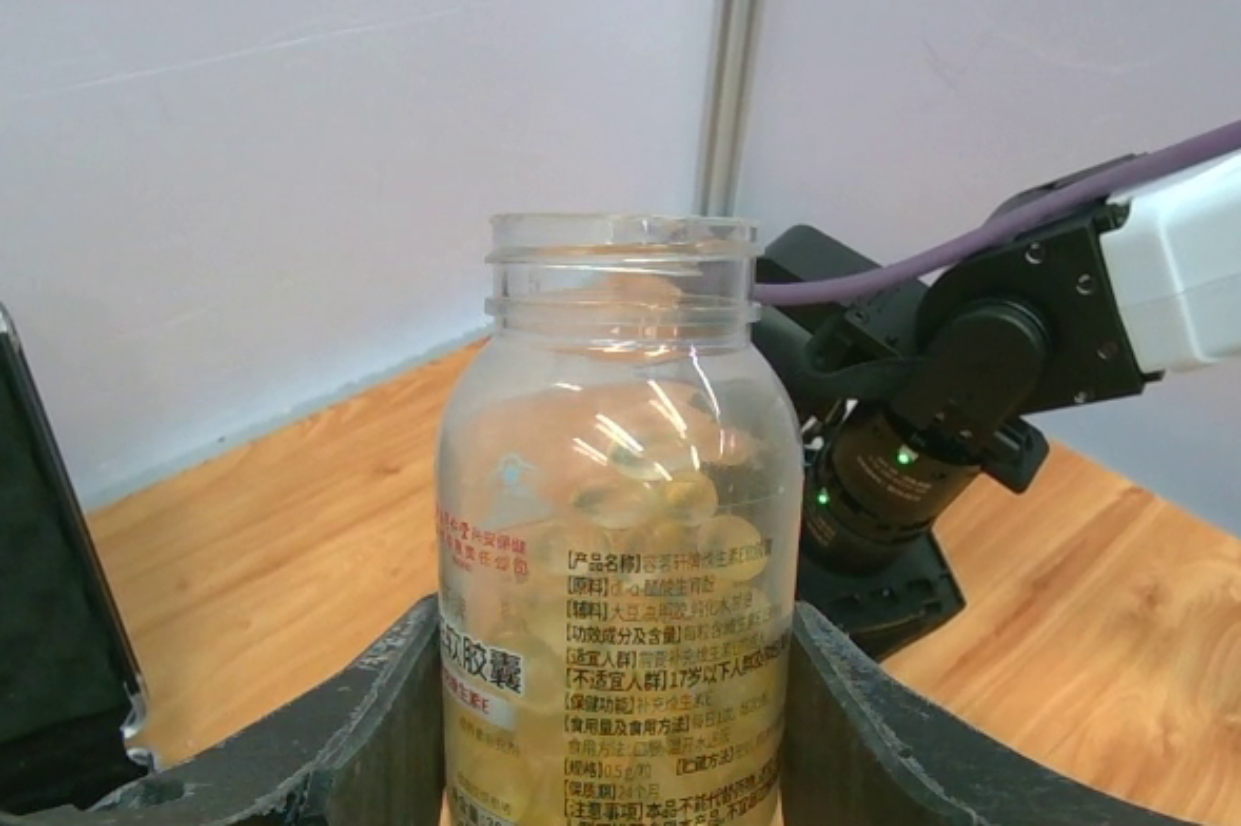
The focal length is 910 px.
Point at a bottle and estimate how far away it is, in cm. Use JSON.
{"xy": [622, 462], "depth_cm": 10.5}
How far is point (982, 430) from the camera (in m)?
0.30
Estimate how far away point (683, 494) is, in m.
0.11
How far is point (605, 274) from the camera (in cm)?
10.5
